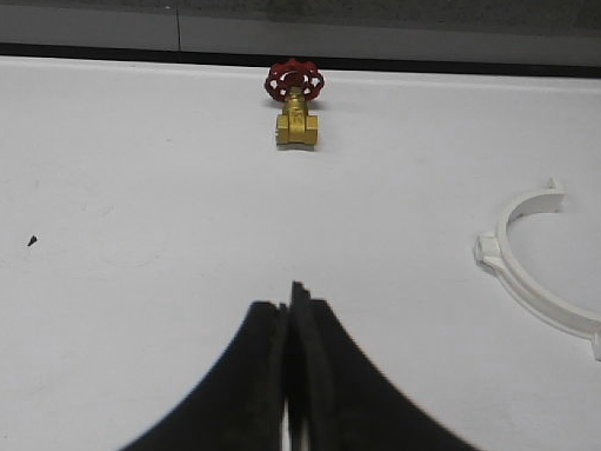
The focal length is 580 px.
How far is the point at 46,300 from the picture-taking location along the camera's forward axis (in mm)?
364

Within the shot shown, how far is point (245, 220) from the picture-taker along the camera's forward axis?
1.397 ft

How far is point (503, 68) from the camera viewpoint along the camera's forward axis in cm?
59.0

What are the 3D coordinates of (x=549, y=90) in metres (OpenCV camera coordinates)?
(0.247, -0.135, 0.579)

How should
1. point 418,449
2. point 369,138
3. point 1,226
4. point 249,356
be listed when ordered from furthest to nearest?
1. point 369,138
2. point 1,226
3. point 249,356
4. point 418,449

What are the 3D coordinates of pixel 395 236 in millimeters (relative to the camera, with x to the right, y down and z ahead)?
(70, 8, 429)

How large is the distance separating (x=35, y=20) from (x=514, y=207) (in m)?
0.45

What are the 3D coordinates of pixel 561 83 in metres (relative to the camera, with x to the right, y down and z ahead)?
(0.264, -0.144, 0.589)

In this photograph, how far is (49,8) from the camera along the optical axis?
1.671 feet

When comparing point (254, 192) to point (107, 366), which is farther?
point (254, 192)

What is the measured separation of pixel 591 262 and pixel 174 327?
299 millimetres

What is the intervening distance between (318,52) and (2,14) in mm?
292

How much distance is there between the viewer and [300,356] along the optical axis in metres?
0.10

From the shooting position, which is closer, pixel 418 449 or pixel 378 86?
pixel 418 449

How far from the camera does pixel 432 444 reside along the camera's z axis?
71mm

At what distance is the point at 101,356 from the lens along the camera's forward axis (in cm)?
34.3

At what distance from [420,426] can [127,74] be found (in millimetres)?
521

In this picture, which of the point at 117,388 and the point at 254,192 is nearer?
the point at 117,388

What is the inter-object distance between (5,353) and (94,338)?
50mm

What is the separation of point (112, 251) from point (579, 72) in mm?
495

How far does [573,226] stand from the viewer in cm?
45.2

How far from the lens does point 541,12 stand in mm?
529

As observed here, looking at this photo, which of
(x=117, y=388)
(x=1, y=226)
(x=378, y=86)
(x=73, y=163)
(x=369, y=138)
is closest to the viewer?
(x=117, y=388)
